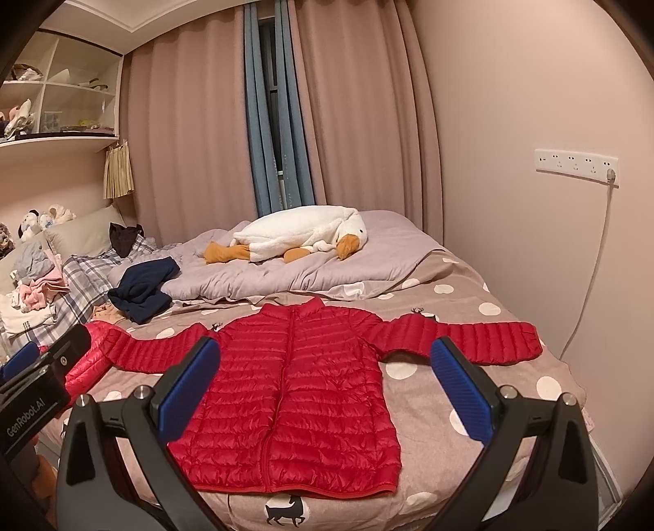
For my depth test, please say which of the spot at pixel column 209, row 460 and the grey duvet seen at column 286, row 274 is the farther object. The grey duvet seen at column 286, row 274.
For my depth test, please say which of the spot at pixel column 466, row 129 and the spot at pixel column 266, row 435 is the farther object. The spot at pixel column 466, row 129.
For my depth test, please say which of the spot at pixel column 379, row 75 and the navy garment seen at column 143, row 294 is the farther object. The spot at pixel column 379, row 75.
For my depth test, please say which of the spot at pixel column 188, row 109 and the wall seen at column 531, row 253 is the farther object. The spot at pixel column 188, row 109.
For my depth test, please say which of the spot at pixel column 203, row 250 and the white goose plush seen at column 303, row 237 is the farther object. The spot at pixel column 203, row 250.
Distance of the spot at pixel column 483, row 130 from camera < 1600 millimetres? Yes.
